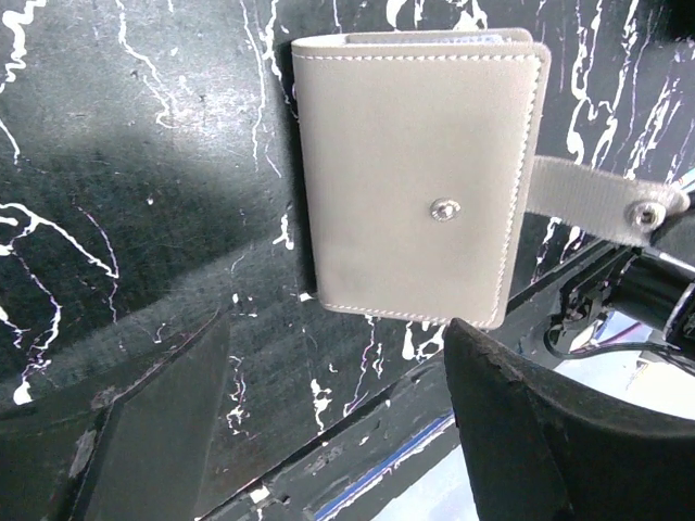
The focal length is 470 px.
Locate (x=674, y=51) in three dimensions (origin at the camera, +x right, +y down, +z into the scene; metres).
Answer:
(0.236, -0.151, 0.340)

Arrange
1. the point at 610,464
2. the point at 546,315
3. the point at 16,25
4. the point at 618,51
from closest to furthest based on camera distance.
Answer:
the point at 610,464 < the point at 16,25 < the point at 618,51 < the point at 546,315

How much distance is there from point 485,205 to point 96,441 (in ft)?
0.425

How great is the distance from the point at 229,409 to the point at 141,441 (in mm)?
124

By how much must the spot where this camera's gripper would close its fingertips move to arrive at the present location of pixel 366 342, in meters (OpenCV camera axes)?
(0.015, 0.024, 0.101)

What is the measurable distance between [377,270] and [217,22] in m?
0.100

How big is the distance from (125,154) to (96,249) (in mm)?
30

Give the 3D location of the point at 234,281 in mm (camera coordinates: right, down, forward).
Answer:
(-43, 8, 177)

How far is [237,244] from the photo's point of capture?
17.1 cm

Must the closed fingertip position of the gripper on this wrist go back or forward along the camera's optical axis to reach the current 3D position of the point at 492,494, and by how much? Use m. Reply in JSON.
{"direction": "back", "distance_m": 0.047}

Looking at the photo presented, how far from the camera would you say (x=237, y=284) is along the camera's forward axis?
0.179 meters

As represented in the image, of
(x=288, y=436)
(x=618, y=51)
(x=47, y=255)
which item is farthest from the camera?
(x=618, y=51)

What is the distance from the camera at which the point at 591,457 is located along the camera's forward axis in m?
0.062

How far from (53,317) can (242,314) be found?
0.067 metres

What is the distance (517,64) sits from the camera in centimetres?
13.3

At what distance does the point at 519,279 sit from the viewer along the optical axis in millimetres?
336

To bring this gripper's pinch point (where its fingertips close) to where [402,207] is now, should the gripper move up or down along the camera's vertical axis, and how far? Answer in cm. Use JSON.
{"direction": "up", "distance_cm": 3.8}

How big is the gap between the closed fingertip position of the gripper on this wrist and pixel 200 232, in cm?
5.5

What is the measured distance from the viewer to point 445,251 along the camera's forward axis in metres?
0.170

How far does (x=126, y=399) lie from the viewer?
8.1 centimetres

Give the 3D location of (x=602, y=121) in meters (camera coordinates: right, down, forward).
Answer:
(0.169, -0.093, 0.313)

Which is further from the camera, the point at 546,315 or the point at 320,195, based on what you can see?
the point at 546,315

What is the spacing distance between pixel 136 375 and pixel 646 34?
0.355 meters

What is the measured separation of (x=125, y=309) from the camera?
0.505 ft

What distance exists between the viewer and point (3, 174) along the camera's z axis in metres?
0.117

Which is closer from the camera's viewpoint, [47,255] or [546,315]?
[47,255]

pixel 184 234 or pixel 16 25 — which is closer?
pixel 16 25
